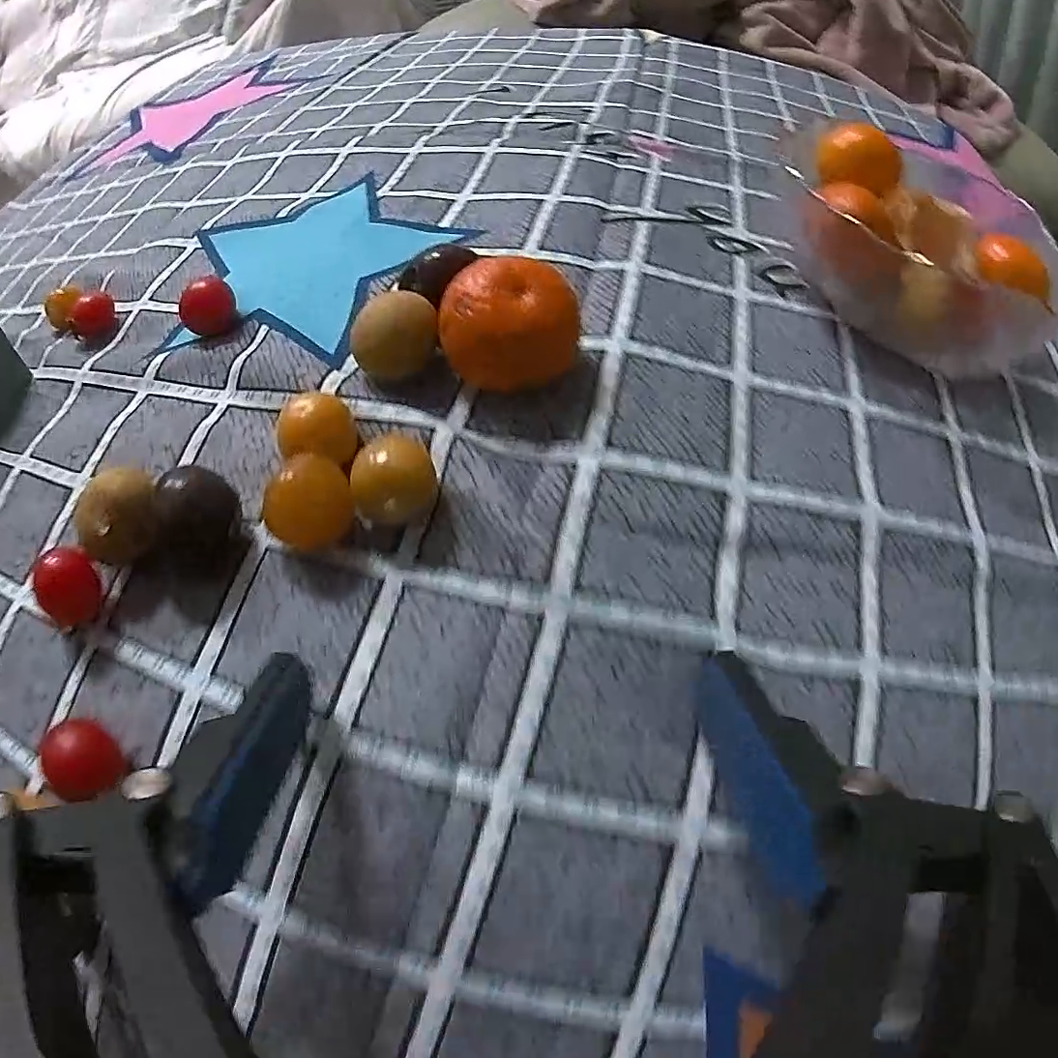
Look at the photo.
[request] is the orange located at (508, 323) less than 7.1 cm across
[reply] Yep
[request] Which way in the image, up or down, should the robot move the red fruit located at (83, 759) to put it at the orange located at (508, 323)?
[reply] up
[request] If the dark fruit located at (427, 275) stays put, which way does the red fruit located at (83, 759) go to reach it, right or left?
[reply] right
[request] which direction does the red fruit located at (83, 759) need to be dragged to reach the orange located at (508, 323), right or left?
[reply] right
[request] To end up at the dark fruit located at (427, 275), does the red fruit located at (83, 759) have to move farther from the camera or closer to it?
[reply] farther
